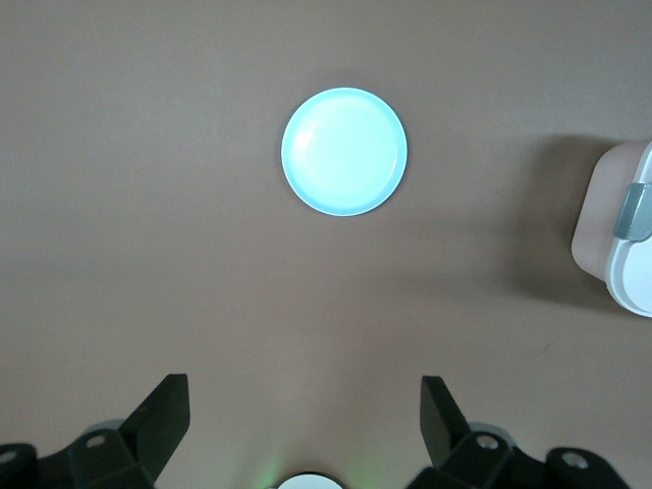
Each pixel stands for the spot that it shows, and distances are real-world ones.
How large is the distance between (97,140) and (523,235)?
0.682 meters

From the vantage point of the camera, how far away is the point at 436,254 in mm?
624

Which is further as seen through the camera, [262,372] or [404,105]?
[262,372]

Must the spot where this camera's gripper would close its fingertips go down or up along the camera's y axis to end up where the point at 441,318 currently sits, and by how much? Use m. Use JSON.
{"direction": "down", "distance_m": 0.051}

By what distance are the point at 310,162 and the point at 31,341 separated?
58.8cm

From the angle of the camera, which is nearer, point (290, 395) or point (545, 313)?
point (545, 313)

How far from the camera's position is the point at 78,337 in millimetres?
686

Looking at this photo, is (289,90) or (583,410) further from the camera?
(583,410)

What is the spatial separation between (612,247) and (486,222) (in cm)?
17.6

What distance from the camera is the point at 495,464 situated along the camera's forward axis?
0.096 m

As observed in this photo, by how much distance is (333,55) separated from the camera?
572 millimetres

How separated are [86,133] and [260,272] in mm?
348

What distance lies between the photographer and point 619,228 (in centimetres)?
45.1

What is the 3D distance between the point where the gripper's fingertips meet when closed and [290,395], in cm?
56.1

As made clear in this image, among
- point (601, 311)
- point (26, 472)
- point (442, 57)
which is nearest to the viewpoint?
point (26, 472)

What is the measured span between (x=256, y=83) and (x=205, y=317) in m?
0.385

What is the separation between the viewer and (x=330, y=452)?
2.320ft

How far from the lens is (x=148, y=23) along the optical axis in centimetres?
57.6

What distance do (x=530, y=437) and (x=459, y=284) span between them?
309mm

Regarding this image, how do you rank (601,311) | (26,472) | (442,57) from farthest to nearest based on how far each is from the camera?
(601,311) > (442,57) > (26,472)

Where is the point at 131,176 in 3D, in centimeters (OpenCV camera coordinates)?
(-31.3, -11.5, 62.4)

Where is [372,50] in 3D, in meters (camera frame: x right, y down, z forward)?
(0.062, -0.287, 0.568)

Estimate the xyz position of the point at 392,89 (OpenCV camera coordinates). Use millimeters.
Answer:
(93, -234, 577)

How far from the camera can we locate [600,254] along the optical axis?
1.666 ft

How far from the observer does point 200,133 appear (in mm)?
605

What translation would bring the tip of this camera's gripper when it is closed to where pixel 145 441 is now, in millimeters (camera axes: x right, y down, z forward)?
(-45, -4, -47)

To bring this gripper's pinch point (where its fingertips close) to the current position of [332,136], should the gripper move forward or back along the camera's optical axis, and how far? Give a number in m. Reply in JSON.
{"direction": "forward", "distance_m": 0.422}
